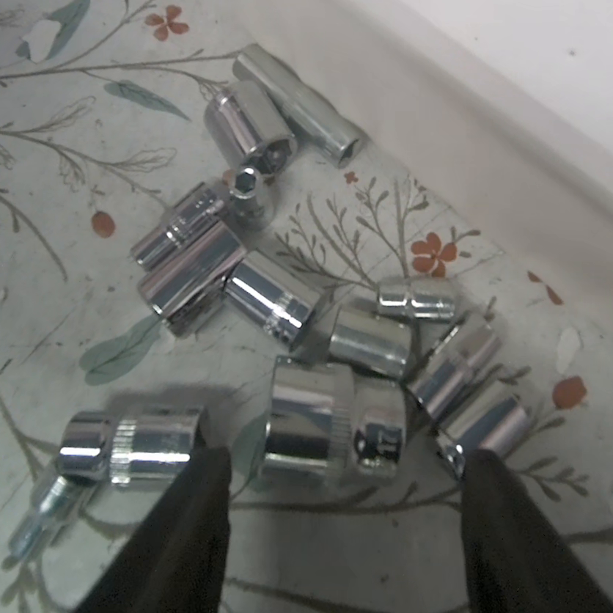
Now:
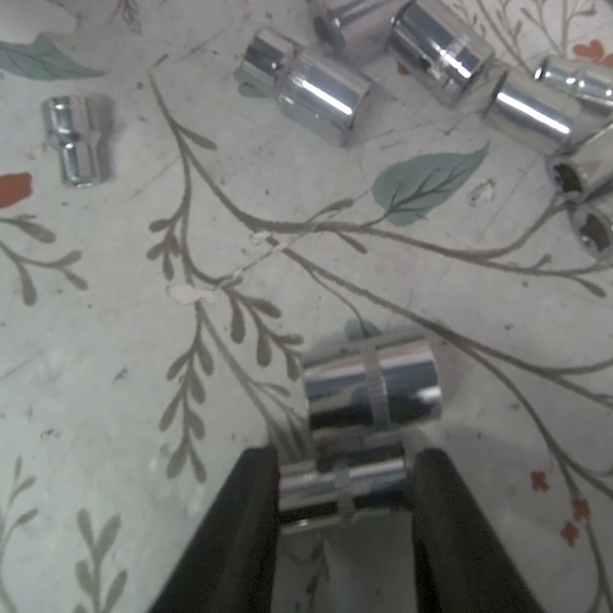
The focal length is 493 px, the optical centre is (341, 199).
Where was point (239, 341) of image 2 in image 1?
out of view
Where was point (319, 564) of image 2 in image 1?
out of view
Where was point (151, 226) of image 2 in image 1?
[4, 565]
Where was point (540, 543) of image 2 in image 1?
out of view
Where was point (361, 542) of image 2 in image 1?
out of view
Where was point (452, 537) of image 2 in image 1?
on the gripper
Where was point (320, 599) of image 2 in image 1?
out of view
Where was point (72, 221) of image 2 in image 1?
out of view
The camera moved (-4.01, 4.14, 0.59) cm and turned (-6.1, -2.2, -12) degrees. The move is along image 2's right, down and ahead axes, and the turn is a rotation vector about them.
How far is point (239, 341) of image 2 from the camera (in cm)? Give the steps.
In image 1: out of view, so can't triangulate
Depth ≈ 10.8 cm
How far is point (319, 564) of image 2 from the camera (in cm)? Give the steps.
In image 1: out of view, so can't triangulate
Depth ≈ 9.7 cm
